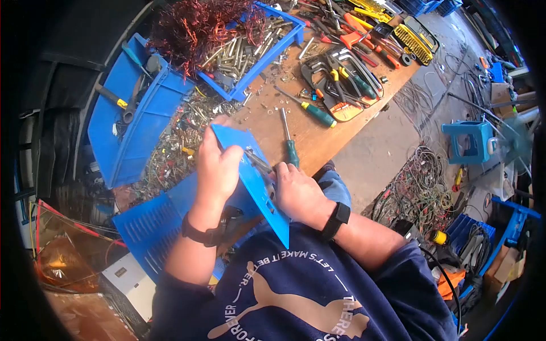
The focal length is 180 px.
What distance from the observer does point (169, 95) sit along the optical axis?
399 mm

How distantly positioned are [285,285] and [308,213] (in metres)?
0.118

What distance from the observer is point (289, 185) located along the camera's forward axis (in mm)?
290

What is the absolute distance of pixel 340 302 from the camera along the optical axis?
0.157 m

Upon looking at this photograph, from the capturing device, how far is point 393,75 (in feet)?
1.370

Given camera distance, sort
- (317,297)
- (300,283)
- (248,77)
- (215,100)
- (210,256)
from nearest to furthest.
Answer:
1. (317,297)
2. (300,283)
3. (210,256)
4. (248,77)
5. (215,100)

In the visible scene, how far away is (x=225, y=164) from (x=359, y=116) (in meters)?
0.411

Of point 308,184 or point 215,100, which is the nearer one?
point 308,184

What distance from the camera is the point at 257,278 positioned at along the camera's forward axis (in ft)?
0.769

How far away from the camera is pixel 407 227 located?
105.8 centimetres

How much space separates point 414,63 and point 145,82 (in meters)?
1.022

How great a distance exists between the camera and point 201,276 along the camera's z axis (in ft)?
0.788

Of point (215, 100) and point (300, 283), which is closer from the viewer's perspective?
point (300, 283)

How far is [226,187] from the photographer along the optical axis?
22.2 cm

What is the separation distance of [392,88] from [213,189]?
0.573m

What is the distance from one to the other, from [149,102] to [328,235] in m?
0.514

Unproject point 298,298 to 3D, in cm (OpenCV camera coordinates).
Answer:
(2.4, 16.9, 18.2)

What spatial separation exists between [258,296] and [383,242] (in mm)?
202

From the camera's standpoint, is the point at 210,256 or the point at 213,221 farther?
the point at 210,256

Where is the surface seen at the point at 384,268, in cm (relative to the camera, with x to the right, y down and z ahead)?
(15.1, 14.4, 18.9)

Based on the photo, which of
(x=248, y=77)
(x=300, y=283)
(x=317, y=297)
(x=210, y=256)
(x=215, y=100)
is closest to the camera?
(x=317, y=297)

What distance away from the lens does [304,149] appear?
49.1 cm

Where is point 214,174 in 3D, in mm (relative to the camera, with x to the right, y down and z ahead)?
(-83, 6, 209)
